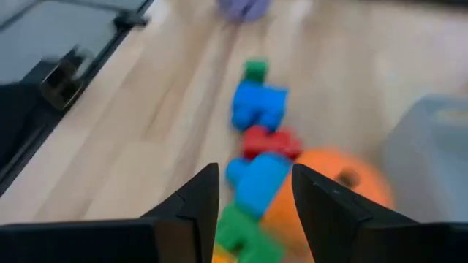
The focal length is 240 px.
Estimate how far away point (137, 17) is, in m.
0.409
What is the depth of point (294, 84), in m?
0.350
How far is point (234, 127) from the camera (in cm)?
29.9
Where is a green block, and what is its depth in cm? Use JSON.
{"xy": [256, 66], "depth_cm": 32.0}
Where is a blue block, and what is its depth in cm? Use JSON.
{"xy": [256, 176], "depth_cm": 23.0}
